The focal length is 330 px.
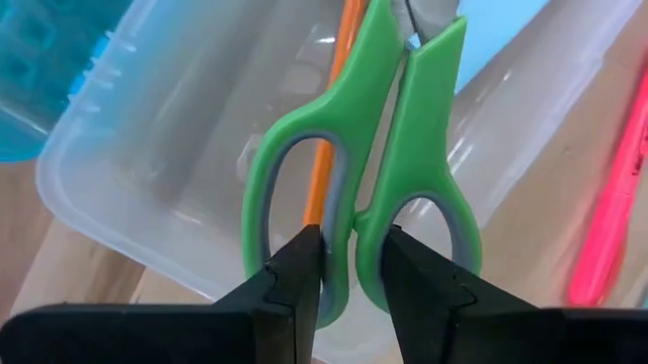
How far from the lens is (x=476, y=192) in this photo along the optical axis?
15.0 cm

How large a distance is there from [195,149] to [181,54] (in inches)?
1.52

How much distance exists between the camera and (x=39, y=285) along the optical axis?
5.66 inches

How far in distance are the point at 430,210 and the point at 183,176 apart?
110 millimetres

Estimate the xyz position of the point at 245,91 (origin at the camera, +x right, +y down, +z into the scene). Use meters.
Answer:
(-0.034, -0.039, 0.137)

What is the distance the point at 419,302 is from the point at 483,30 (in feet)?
0.366

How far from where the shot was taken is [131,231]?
5.57 inches

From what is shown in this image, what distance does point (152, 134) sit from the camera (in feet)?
0.448

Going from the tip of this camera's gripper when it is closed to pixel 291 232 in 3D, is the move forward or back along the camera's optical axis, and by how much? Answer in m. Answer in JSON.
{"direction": "forward", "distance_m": 0.036}

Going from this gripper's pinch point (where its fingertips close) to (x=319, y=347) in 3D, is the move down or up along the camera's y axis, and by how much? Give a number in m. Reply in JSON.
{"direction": "down", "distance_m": 0.058}

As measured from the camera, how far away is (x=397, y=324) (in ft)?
0.287

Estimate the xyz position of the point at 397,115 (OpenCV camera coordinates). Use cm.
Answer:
(2.0, -1.9, 9.0)

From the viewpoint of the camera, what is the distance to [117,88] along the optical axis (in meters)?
0.132

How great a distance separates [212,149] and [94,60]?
0.056 meters

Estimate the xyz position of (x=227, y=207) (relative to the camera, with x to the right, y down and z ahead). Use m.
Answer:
(-0.043, 0.010, 0.144)

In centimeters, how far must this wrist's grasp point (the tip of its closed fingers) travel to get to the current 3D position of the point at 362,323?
6.7

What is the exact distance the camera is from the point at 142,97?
0.134m

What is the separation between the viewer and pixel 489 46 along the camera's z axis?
131 millimetres

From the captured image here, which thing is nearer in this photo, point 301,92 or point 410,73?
point 410,73

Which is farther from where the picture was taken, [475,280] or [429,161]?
[429,161]

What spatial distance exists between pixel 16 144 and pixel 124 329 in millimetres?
134

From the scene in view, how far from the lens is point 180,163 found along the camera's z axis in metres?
0.139

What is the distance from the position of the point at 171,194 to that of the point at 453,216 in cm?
11.3

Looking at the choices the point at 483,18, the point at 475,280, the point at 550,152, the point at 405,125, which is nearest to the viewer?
the point at 475,280

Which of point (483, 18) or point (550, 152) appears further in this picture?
point (550, 152)

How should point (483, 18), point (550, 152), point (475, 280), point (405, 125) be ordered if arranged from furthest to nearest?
point (550, 152) → point (483, 18) → point (405, 125) → point (475, 280)

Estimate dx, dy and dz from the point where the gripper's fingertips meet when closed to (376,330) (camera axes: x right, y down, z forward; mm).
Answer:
(14, 51, 47)
